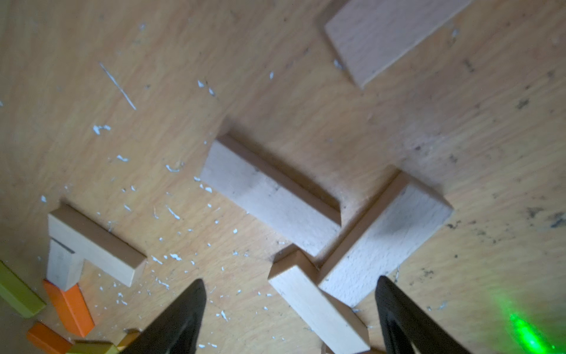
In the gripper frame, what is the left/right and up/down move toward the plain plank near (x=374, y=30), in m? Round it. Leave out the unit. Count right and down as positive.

(0.04, -0.10)

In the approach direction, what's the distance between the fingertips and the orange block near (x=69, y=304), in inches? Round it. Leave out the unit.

3

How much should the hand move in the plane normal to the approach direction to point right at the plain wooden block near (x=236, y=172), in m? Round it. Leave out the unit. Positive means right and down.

(-0.03, -0.04)

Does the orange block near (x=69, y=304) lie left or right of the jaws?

left

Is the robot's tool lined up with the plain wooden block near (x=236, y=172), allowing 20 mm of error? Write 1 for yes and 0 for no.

0

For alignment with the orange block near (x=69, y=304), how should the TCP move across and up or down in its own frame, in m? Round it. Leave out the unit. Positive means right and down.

(-0.26, 0.14)

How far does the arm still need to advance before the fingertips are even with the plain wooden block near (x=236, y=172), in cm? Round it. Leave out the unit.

4

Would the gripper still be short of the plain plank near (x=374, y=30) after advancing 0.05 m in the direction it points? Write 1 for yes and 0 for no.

0

